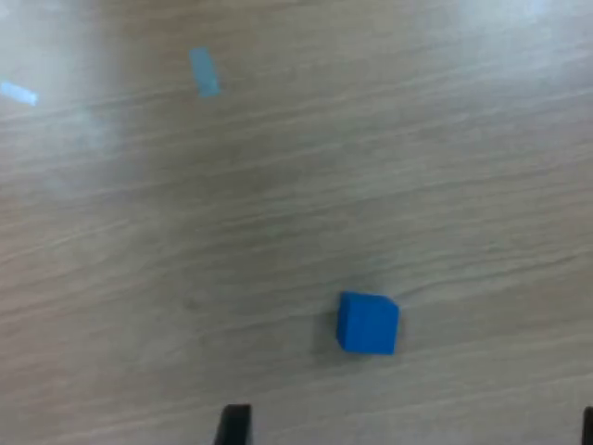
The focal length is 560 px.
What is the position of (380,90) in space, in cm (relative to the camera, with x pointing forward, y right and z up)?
(29.8, 4.4, 7.0)

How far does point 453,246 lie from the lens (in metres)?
0.308

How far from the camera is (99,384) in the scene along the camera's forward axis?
0.299m

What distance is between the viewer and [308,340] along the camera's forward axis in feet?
1.005

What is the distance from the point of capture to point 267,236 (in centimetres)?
30.0

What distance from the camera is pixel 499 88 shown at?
303 millimetres

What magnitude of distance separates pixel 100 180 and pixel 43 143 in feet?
0.108

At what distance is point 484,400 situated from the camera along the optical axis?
317 mm

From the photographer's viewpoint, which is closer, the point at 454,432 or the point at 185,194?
the point at 185,194

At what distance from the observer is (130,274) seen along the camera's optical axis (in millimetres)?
296

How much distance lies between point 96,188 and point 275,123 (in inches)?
3.83

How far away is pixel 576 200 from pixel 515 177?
3.7 cm

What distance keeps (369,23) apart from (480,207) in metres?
0.114

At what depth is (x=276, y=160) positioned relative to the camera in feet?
0.974

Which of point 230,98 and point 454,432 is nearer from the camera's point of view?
point 230,98

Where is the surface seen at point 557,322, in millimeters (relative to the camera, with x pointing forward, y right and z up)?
(317, 145, -54)

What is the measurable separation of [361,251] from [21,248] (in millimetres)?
175

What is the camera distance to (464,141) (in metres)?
0.304

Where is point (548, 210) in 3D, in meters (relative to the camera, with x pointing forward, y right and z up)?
(0.311, 0.138, 0.007)

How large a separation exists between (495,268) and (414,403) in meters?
0.087
